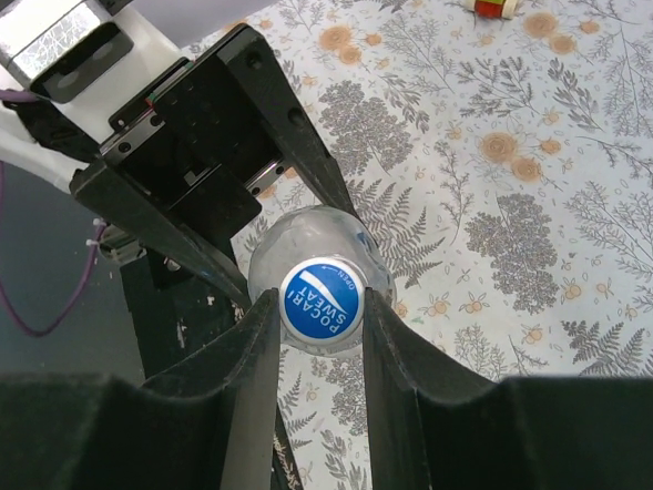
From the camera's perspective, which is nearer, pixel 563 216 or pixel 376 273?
pixel 376 273

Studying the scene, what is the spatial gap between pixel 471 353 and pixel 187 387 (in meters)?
0.409

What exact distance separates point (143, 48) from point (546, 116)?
45.5 centimetres

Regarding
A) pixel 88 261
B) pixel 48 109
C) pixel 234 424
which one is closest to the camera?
pixel 234 424

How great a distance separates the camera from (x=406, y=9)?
596mm

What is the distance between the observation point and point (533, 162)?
482 mm

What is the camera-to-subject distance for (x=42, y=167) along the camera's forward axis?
0.411m

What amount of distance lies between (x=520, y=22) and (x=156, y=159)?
1.708ft

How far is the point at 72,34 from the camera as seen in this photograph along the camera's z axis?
0.154m

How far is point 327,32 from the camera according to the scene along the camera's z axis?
0.616 meters

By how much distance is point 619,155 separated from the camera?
46.3 centimetres

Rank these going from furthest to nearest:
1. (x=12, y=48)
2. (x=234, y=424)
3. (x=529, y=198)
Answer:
(x=529, y=198)
(x=12, y=48)
(x=234, y=424)

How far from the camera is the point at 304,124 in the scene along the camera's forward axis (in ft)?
0.713

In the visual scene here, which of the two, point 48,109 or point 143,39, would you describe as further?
point 48,109

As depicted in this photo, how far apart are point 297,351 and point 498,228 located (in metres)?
0.254

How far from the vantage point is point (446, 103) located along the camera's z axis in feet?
1.748

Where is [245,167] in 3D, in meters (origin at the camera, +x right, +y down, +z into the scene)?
(-0.049, -0.046, 0.262)

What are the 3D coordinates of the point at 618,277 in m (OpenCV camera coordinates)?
(0.287, 0.032, 0.424)

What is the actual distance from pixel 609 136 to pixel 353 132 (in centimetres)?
28.9

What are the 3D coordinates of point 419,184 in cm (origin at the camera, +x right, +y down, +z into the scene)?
(10.8, -7.0, 50.5)

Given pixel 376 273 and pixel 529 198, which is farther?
pixel 529 198

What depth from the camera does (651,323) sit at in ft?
1.327
